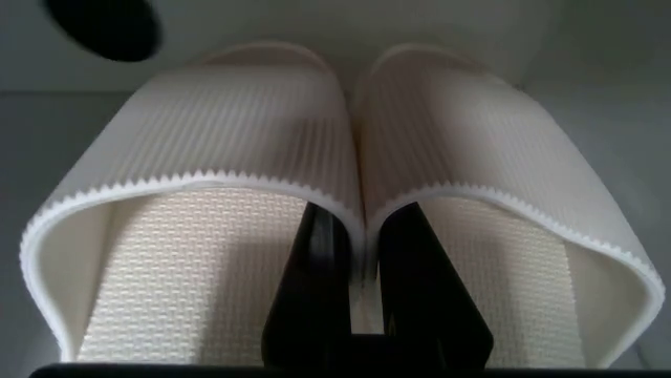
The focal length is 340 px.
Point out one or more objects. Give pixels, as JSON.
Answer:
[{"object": "white slippers", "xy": [210, 210]}]

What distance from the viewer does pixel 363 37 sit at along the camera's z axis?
215 millimetres

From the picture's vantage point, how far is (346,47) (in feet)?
0.718
